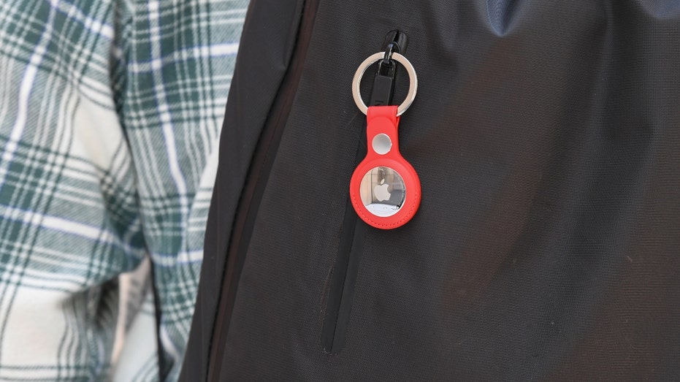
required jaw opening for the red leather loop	35 mm
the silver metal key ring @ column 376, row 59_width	37 mm
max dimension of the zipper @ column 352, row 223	192 mm
